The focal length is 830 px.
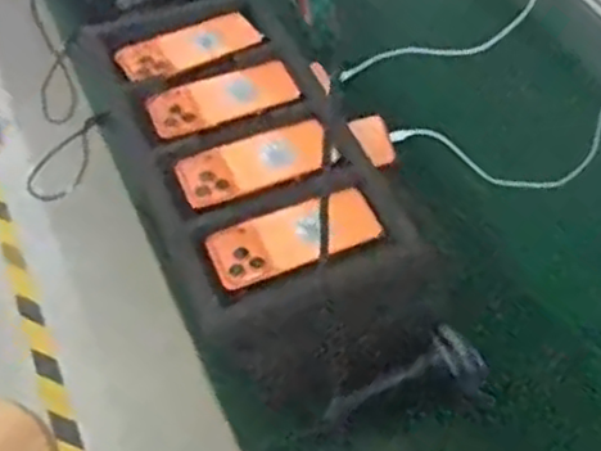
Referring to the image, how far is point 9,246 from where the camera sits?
1887 millimetres

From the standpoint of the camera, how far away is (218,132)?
2.995ft

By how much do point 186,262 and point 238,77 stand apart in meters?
0.270

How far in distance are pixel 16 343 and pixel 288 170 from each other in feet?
3.399

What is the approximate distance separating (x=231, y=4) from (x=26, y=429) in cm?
59.7

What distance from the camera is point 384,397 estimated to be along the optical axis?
2.616 feet

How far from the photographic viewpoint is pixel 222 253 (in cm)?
80.3

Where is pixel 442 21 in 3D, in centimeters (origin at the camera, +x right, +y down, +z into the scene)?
(21.5, -30.5, 125.4)

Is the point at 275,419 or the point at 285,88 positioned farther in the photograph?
the point at 285,88

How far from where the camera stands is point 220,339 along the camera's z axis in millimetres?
761

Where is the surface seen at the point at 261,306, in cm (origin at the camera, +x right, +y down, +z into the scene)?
(-3.3, 7.4, 76.7)

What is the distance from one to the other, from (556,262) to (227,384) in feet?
1.201

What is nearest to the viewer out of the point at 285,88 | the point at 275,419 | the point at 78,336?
the point at 275,419

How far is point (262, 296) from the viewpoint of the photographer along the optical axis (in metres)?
0.770

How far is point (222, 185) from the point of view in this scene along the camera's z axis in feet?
2.833

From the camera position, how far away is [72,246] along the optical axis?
1.845 meters

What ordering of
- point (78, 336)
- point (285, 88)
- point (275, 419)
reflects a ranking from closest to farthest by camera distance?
point (275, 419)
point (285, 88)
point (78, 336)

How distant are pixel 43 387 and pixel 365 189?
991mm

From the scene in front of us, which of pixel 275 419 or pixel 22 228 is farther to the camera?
pixel 22 228

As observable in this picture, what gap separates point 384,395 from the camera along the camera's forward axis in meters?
0.798

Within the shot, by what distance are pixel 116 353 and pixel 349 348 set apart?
1114 mm

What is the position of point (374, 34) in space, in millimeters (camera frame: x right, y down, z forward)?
(115, -287, 1279)

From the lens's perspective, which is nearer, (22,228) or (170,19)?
(170,19)
